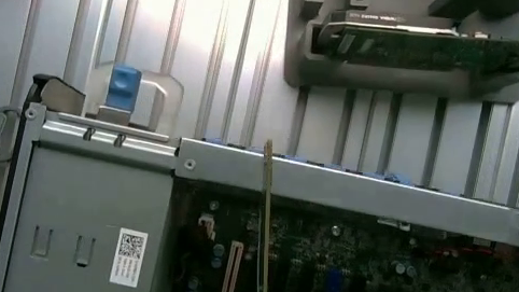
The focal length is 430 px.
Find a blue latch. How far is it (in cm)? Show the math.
Location: (124, 84)
Edges: (118, 109), (129, 66)
Span in the image = √((129 − 118)² + (109 − 66)²) = 44 px
Real span ≈ 2.1 cm
Depth = focal length × real span ÷ span in the image = 430 × 2.1 ÷ 44 = 20.5 cm
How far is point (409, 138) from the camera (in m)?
0.365
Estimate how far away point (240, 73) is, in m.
0.362
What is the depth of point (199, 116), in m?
0.361
